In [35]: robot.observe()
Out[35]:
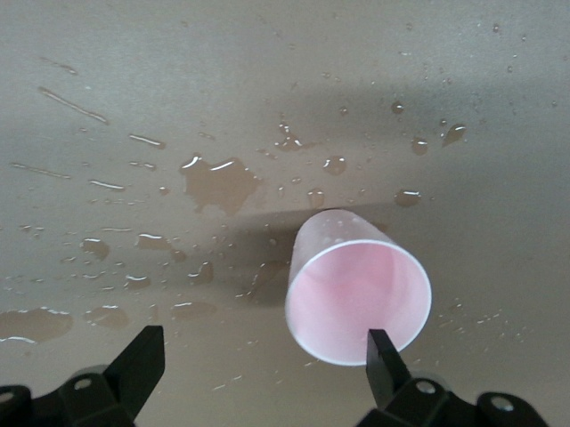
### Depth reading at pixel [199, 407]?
31.1 cm

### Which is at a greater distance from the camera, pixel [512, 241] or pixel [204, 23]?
Pixel [512, 241]

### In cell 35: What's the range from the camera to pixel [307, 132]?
23.2 cm

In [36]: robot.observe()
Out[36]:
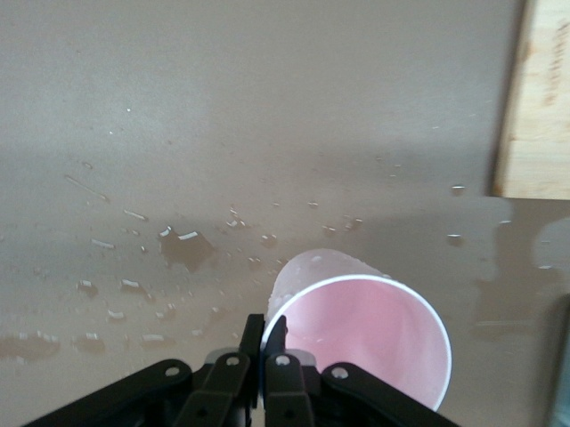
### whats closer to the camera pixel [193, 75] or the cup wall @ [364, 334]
The cup wall @ [364, 334]

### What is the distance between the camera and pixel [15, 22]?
28.2 cm

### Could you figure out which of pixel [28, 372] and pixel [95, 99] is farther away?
Pixel [28, 372]

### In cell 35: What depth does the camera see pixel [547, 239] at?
26.6 cm

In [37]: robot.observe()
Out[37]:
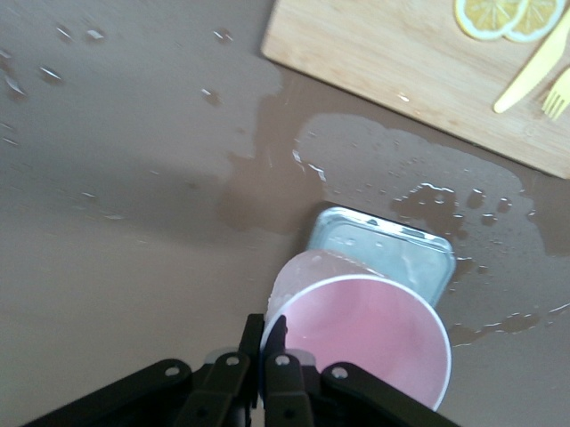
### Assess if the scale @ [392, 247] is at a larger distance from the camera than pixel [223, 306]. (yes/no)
No

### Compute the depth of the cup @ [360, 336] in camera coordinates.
20.9 cm

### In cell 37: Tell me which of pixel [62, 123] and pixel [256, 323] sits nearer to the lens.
Pixel [256, 323]

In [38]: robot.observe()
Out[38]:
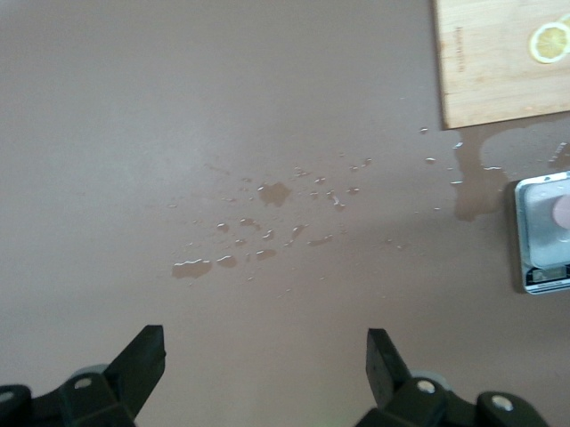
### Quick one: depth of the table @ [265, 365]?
63.8 cm

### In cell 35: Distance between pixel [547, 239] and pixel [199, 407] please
32.6 cm

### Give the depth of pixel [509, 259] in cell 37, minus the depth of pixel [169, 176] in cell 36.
7.3 cm

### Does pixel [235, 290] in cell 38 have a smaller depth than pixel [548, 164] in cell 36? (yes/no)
No

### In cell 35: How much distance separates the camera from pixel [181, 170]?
23.7 cm

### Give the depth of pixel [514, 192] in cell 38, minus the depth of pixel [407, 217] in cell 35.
31.7 cm

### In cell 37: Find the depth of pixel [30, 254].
34.7 cm

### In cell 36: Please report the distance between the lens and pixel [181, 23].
28.9 cm

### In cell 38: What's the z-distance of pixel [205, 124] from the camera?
57.0 cm

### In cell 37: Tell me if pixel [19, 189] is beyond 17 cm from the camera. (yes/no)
Yes

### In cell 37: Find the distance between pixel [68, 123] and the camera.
30.9 cm

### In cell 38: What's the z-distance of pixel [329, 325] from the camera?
62.6 cm

